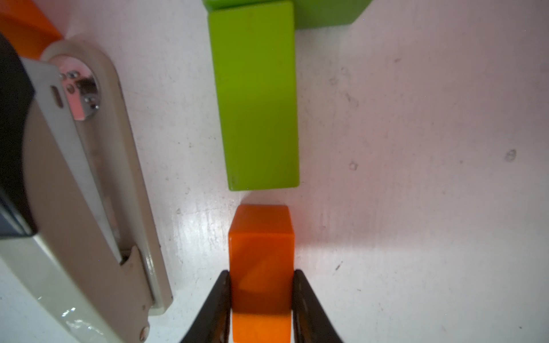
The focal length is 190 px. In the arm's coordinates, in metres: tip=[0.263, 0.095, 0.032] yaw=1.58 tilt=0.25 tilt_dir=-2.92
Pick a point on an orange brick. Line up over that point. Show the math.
Orange brick: at (261, 237)
Spot straight below the gripper: (267, 280)
Gap right in the image ≈ -0.003 m
Gap up in the image ≈ 0.026 m
Image right, in the arm's axes = (cos(yaw), sin(yaw)) = (cos(1.58), sin(1.58)) = (-0.009, 1.000)
Image up, in the arm's axes = (-sin(yaw), cos(yaw)) = (-1.000, -0.009)
Move = gap right × image right + gap up × image up = -0.003 × (-0.009, 1.000) + 0.026 × (-1.000, -0.009) = (-0.026, -0.003) m
Target = tip + move = (0.263, 0.095) + (-0.026, -0.003) = (0.237, 0.092) m
Distance to move = √((-0.026)² + (-0.003)²) = 0.026 m
Lined up before moving (within 0.02 m)? 0.026 ≥ 0.02, so no
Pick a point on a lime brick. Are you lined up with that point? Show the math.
Lime brick: at (256, 98)
Spot straight below the gripper: (267, 280)
Gap right in the image ≈ -0.004 m
Gap up in the image ≈ 0.079 m
Image right, in the arm's axes = (cos(yaw), sin(yaw)) = (cos(1.58), sin(1.58)) = (-0.009, 1.000)
Image up, in the arm's axes = (-sin(yaw), cos(yaw)) = (-1.000, -0.009)
Move = gap right × image right + gap up × image up = -0.004 × (-0.009, 1.000) + 0.079 × (-1.000, -0.009) = (-0.079, -0.005) m
Target = tip + move = (0.263, 0.095) + (-0.079, -0.005) = (0.184, 0.090) m
Distance to move = √((-0.079)² + (-0.005)²) = 0.079 m
Lined up (within 0.02 m)? 0.079 ≥ 0.02, so no
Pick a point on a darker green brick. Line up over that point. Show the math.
Darker green brick: at (324, 12)
Spot straight below the gripper: (267, 280)
Gap right in the image ≈ 0.021 m
Gap up in the image ≈ 0.112 m
Image right, in the arm's axes = (cos(yaw), sin(yaw)) = (cos(1.58), sin(1.58)) = (-0.009, 1.000)
Image up, in the arm's axes = (-sin(yaw), cos(yaw)) = (-1.000, -0.009)
Move = gap right × image right + gap up × image up = 0.021 × (-0.009, 1.000) + 0.112 × (-1.000, -0.009) = (-0.112, 0.020) m
Target = tip + move = (0.263, 0.095) + (-0.112, 0.020) = (0.151, 0.115) m
Distance to move = √((-0.112)² + 0.020²) = 0.114 m
Lined up before moving (within 0.02 m)? 0.114 ≥ 0.02, so no
